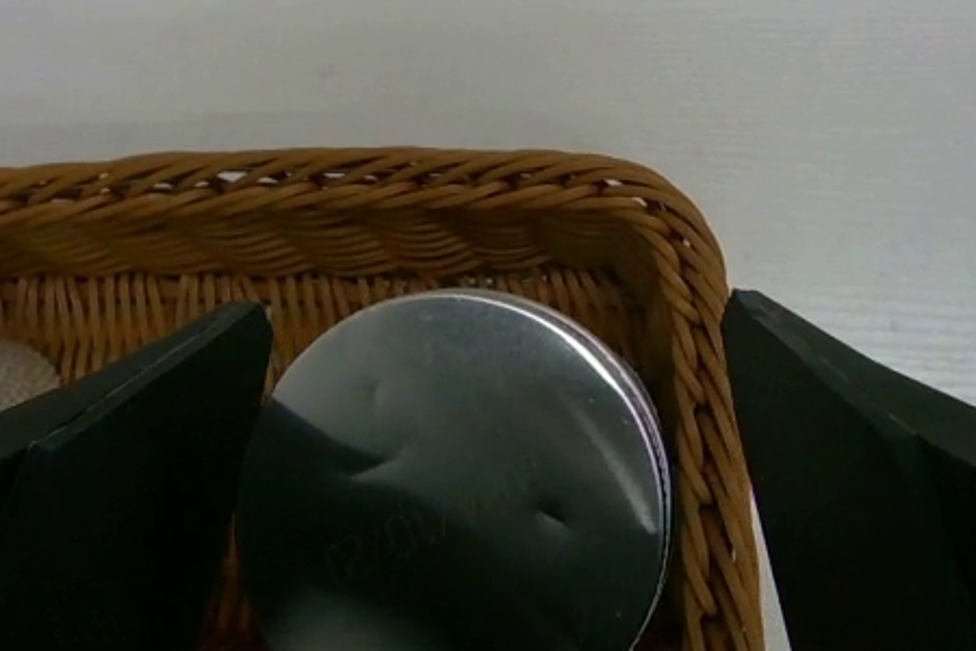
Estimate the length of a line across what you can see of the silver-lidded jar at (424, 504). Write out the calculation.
Real size ≈ 6.4 cm
Edge pixels: (239, 504), (671, 504)
Size in pixels = 671 − 239 = 432 px
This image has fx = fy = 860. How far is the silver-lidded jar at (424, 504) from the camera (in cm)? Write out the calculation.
Depth = focal length × real size ÷ size in pixels = 860 × 6.4 ÷ 432 = 12.7 cm
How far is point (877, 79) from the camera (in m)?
0.292
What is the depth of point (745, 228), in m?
0.280
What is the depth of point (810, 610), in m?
0.107
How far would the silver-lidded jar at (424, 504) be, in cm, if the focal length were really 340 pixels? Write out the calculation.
Depth = focal length × real size ÷ size in pixels = 340 × 6.4 ÷ 432 = 5.0 cm
